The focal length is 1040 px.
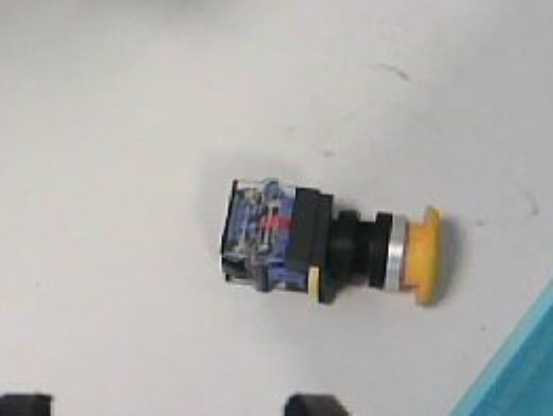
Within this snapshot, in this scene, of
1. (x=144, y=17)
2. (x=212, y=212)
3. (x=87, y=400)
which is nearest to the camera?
(x=87, y=400)

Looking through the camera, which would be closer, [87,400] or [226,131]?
[87,400]

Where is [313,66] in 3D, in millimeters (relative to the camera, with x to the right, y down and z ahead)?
(16, -63, 466)

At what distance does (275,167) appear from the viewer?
1.447 feet

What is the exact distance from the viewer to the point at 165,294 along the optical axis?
0.41m

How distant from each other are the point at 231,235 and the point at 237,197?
0.052 ft

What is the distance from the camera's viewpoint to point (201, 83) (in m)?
0.46

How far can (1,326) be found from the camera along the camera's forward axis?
402 mm

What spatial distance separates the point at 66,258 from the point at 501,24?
22.1cm

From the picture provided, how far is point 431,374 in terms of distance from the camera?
40.2 cm

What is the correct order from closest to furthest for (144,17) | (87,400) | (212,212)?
(87,400) → (212,212) → (144,17)

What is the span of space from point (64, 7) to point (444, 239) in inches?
7.89

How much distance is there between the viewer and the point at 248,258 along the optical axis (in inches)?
15.46

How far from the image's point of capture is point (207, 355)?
401 millimetres

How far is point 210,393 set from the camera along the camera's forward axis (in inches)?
15.54

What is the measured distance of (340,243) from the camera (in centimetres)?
39.4

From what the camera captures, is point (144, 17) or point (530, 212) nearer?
point (530, 212)

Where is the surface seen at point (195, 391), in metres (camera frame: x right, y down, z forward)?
(-0.031, 0.070, 0.395)

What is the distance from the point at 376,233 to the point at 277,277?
4.1cm

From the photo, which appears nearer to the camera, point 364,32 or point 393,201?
point 393,201

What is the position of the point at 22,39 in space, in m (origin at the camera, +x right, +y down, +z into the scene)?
(-0.115, -0.077, 0.464)

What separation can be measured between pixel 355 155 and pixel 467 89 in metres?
0.06
